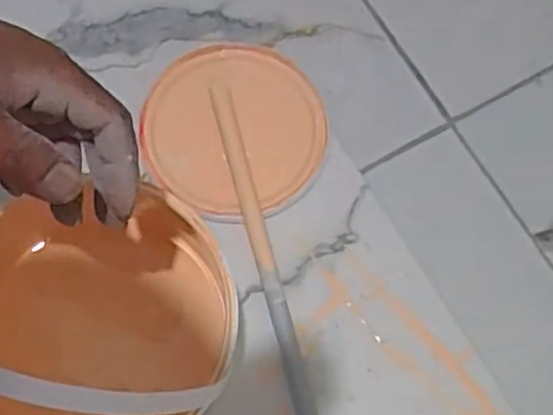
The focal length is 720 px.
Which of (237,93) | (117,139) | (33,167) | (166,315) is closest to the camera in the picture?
(33,167)

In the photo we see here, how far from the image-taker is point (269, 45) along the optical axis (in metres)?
0.703

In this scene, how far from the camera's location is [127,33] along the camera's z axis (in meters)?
0.701

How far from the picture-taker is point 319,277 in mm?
636

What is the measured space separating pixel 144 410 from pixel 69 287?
7.79 inches

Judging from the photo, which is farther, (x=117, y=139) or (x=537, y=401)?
(x=537, y=401)

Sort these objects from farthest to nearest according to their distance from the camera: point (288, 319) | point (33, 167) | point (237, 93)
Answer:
1. point (237, 93)
2. point (288, 319)
3. point (33, 167)

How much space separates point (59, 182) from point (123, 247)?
0.798 ft

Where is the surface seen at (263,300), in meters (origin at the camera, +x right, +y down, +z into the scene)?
(-0.011, 0.081, 0.626)

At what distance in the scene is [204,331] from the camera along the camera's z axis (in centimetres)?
51.9

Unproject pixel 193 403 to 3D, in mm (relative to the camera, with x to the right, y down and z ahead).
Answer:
(-43, 102, 371)

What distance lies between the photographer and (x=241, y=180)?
2.139ft

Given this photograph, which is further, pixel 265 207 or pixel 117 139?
pixel 265 207

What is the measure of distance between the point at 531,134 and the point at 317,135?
0.206 metres

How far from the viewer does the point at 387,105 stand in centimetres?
69.1

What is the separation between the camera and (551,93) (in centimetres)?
71.3

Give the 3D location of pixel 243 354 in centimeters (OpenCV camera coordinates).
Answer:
(-2.8, 12.7, 61.9)

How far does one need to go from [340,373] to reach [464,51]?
0.337 m

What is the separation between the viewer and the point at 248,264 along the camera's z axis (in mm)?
635

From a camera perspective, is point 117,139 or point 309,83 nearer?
point 117,139

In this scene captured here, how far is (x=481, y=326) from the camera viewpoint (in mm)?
641

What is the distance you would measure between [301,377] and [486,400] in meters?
0.158

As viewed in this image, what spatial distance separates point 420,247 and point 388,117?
12.8 cm
